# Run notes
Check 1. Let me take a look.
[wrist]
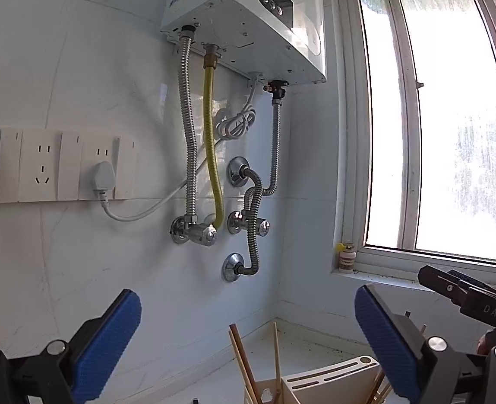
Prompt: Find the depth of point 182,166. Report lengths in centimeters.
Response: Approximately 44.3 cm.

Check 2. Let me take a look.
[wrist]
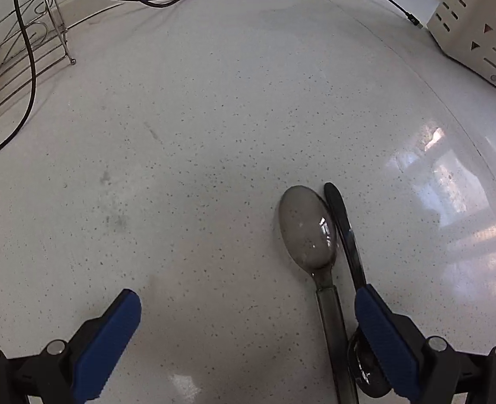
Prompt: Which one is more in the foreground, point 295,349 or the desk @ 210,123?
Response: Should be point 295,349.

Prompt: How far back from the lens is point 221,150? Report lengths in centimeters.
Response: It's roughly 16.2 cm from the lens.

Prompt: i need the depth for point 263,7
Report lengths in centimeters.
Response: Maybe 22.9 cm.

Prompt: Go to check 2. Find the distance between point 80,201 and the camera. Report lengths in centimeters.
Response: About 14.6 cm.

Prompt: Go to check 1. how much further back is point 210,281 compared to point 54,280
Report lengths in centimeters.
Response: Roughly 24.3 cm farther from the camera.

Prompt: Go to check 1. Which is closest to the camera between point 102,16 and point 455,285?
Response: Pretty sure it's point 455,285.

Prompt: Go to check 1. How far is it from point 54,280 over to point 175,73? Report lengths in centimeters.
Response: It's about 37.2 cm.

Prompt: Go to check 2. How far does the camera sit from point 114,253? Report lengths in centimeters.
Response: Around 13.6 cm.

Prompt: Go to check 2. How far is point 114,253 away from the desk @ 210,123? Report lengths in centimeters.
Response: 10.1 cm or so.

